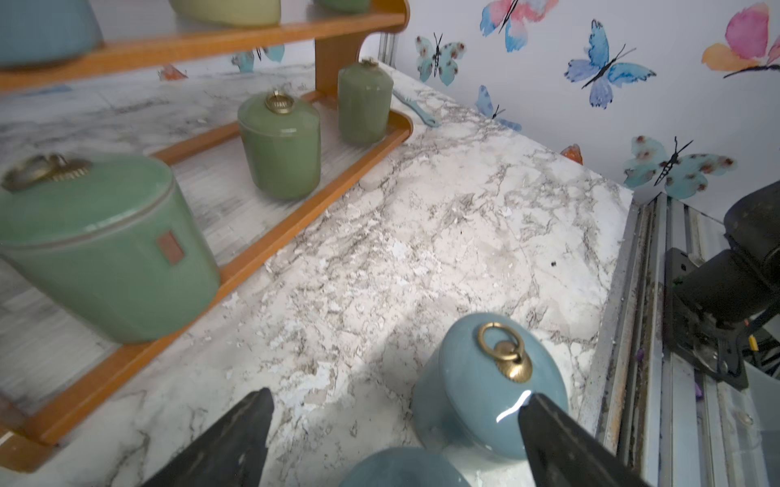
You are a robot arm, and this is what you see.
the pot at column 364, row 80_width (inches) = 2.8
